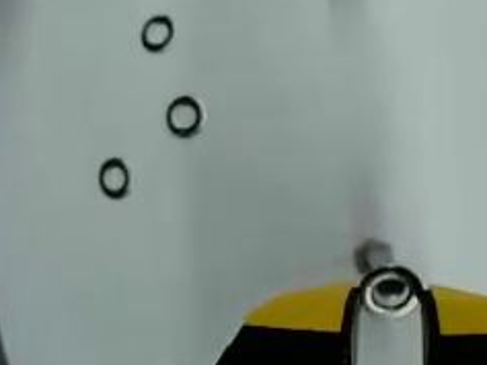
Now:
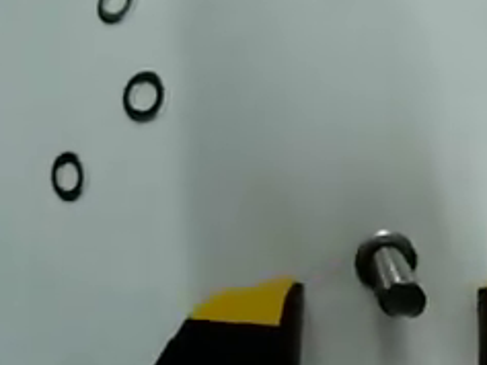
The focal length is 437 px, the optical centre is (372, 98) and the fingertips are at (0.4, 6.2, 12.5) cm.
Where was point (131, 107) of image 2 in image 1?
[173, 124]
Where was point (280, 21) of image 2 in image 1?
[298, 63]
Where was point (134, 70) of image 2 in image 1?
[176, 94]
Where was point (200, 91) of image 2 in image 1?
[228, 115]
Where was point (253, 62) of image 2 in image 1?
[275, 95]
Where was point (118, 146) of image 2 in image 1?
[159, 157]
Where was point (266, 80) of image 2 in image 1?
[285, 111]
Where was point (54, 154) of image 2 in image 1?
[102, 159]
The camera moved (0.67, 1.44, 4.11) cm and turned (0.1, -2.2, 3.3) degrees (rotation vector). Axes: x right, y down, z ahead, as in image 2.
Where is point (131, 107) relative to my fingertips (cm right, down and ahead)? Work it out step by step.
Same point in image 1: (173, 124)
Lens distortion: too large to triangulate
Depth by eye: about 14.5 cm
Right of the camera: about -9.0 cm
Down from the camera: about 0.3 cm
From the fingertips = (right, down, depth) - fingertips = (-9.0, 0.3, 14.5) - (0.4, 6.2, 12.5) = (-9.4, -5.9, 2.0) cm
Between the fingers? no
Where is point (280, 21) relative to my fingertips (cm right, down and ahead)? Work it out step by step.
Same point in image 1: (298, 63)
Lens distortion: small
Corrected for the turn = (298, 63) rotated by (-0.1, 2.2, -3.3) degrees = (313, 68)
Parallax in y = 68 - 21 = 47 px
Pixels from centre = 68 - 98 = -30 px
Depth = (focal length * move down - pixels from centre * move ahead) / parallax = (437 * 1.44 - (-30) * 4.11) / 47 = (629.28 - (-123.3)) / 47 = 752.58 / 47 = 16.0 cm
Right of the camera: about -3.5 cm
Down from the camera: about -2.9 cm
From the fingertips = (right, down, depth) - fingertips = (-3.5, -2.9, 16.0) - (0.4, 6.2, 12.5) = (-3.9, -9.1, 3.5) cm
Between the fingers? no
